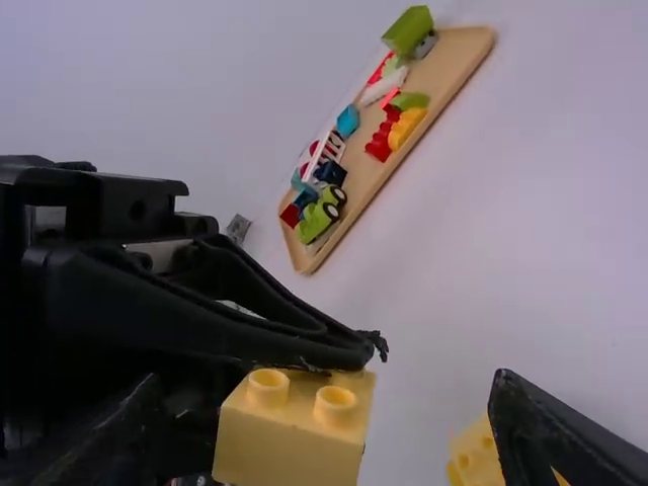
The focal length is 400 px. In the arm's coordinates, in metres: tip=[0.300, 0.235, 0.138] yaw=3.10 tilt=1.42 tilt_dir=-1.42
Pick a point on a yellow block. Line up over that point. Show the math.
Yellow block: at (289, 446)
Spot straight below the gripper: (328, 393)
Gap right in the picture ≈ -0.006 m
Gap up in the picture ≈ -0.012 m
Picture right, in the arm's axes = (cos(yaw), sin(yaw)) = (cos(3.10), sin(3.10)) = (-0.999, 0.042)
Picture up, in the arm's axes = (-sin(yaw), cos(yaw)) = (-0.042, -0.999)
Move = gap right * picture right + gap up * picture up = -0.006 * (-0.999, 0.042) + (-0.012) * (-0.042, -0.999) = (0.006, 0.012) m
Target = tip + move = (0.300, 0.235) + (0.006, 0.012) = (0.306, 0.247) m
Length of the move = sqrt(0.006^2 + 0.012^2) = 0.013 m
Lined up to begin with (within 0.02 m)? 0.013 < 0.02, so yes
